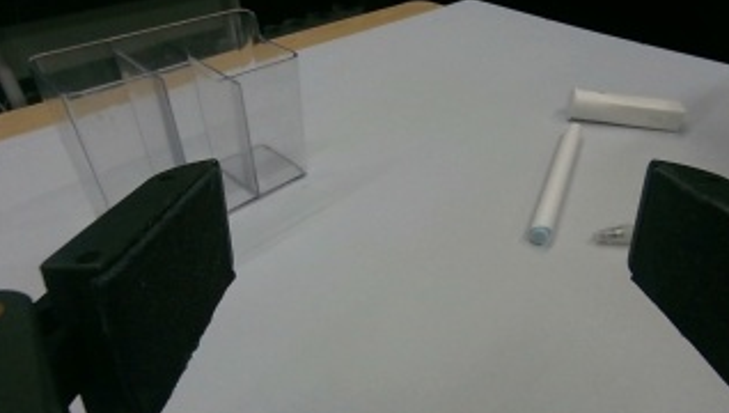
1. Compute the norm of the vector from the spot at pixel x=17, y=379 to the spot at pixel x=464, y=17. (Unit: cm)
67.4 cm.
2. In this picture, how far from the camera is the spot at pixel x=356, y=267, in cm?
28.0 cm.
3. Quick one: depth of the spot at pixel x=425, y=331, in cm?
24.3 cm.
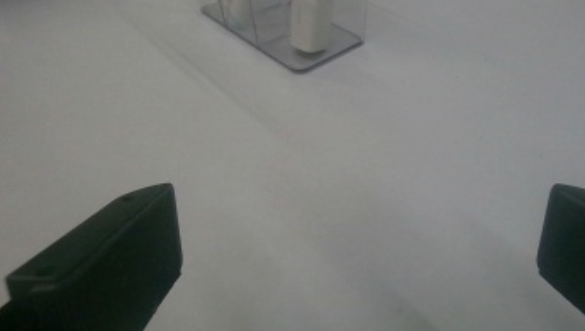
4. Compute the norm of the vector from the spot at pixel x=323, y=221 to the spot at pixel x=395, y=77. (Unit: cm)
11.0 cm.
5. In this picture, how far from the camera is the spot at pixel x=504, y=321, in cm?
11.7 cm.
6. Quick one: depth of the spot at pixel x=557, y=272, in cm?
7.8 cm.
